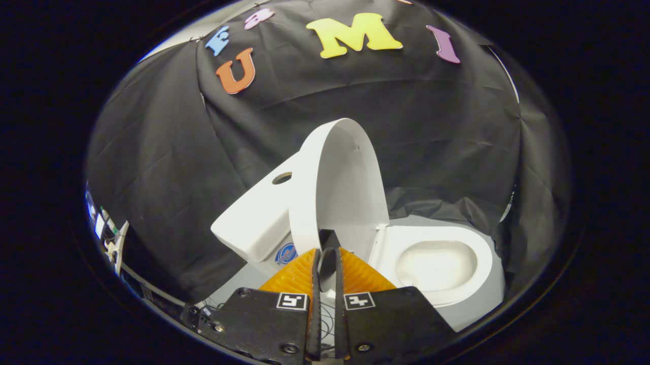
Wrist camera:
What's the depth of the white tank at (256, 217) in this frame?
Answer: 212 mm
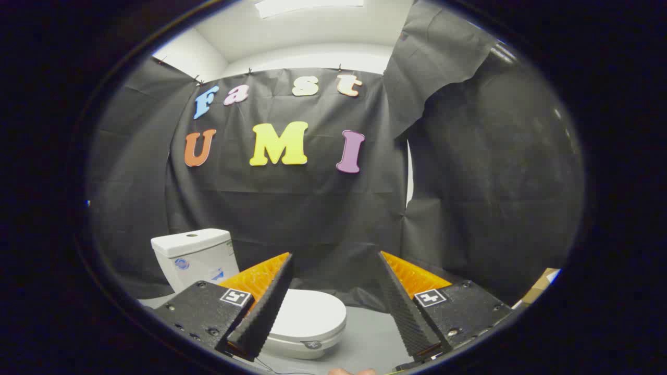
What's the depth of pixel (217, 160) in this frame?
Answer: 1019 mm
